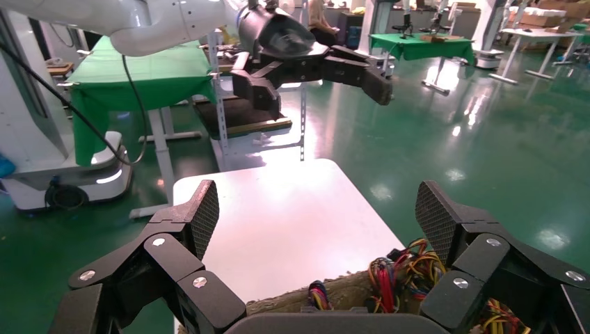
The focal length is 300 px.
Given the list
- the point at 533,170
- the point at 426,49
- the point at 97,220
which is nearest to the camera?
the point at 97,220

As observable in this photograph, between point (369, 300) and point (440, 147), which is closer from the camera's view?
point (369, 300)

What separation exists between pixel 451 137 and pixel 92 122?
105.74 inches

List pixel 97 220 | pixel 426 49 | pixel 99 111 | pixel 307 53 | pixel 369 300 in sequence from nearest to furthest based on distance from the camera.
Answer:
1. pixel 307 53
2. pixel 369 300
3. pixel 99 111
4. pixel 97 220
5. pixel 426 49

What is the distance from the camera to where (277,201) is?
3.092ft

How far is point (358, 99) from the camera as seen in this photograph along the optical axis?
348.5 centimetres

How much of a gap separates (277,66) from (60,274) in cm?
173.2

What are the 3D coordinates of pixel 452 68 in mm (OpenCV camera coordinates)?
(2385, -1562, 4629)

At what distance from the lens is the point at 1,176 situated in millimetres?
1559

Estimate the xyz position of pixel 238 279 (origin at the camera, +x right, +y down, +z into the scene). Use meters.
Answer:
(-0.137, 0.255, 0.706)

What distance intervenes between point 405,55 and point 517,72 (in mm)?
2571

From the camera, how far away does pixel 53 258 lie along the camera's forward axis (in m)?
1.536

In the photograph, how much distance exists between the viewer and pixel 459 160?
7.919ft

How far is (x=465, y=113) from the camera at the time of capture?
319.3 cm

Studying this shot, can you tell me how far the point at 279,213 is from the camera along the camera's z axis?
2.946ft

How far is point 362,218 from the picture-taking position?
880 millimetres

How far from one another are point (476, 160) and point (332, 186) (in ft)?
6.350

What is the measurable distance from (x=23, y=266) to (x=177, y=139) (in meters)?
1.375

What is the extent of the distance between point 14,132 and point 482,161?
3.050m

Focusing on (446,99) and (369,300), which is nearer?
(369,300)

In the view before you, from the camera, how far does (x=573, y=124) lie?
9.832 feet

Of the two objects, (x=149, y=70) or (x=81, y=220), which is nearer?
(x=149, y=70)

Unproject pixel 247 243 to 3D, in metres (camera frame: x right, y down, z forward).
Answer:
(-0.132, 0.193, 0.801)
